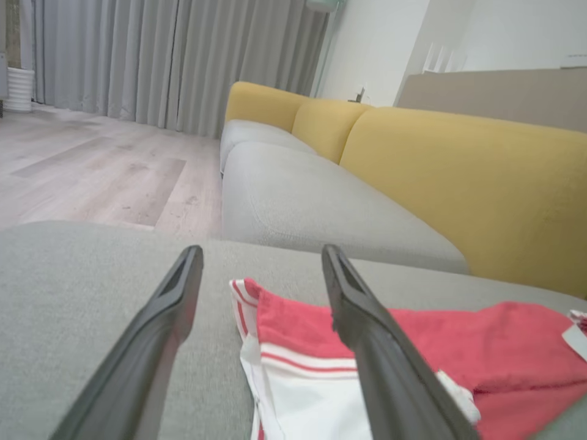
the yellow backrest at (481, 183) or the spot at pixel (416, 254) farther away: the yellow backrest at (481, 183)
camera proximity the spot at pixel (84, 152) vs the spot at pixel (156, 342): the spot at pixel (156, 342)
straight-line distance the spot at pixel (235, 70) to the yellow backrest at (481, 183): 122.5 inches
depth reading for the spot at pixel (76, 322): 8.4 inches
the spot at pixel (235, 70) z distance from camera: 129.3 inches
